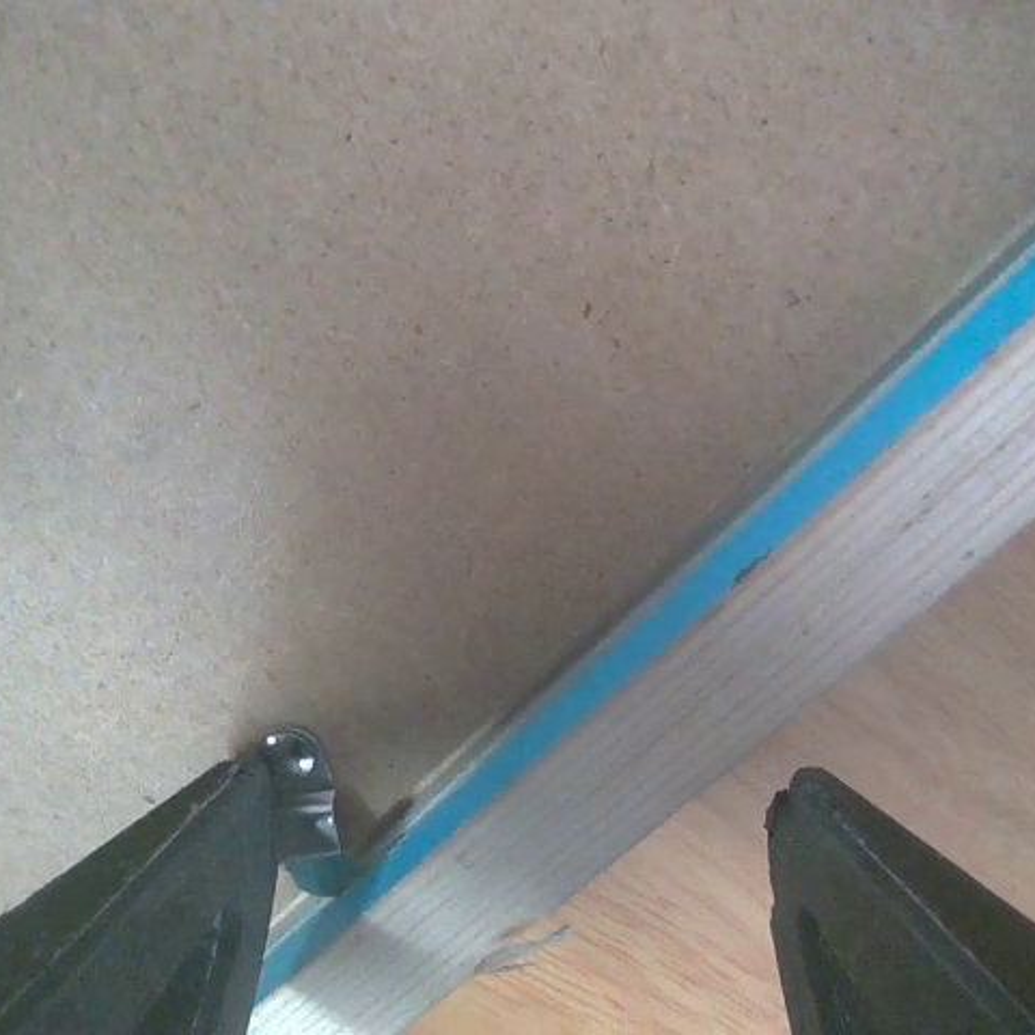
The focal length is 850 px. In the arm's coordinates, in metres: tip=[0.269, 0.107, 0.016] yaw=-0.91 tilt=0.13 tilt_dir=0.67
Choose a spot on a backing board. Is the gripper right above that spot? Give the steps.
Backing board: at (268, 324)
Going straight down, the gripper lands at: (525, 805)
Offset right in the picture ~ -0.026 m
Offset up in the picture ~ 0.053 m
Picture right, in the arm's axes = (cos(yaw), sin(yaw)) = (cos(-0.91), sin(-0.91)) = (0.614, -0.790)
Picture up, in the arm's axes = (-sin(yaw), cos(yaw)) = (0.790, 0.614)
Move = offset right * picture right + offset up * picture up = -0.026 * (0.614, -0.790) + 0.053 * (0.790, 0.614) = (0.026, 0.053) m
Goal = tip + move = (0.269, 0.107) + (0.026, 0.053) = (0.295, 0.160) m
Length of the move = sqrt(0.026**2 + 0.053**2) = 0.059 m
Lined up (within 0.02 m)? 0.059 >= 0.02, so no
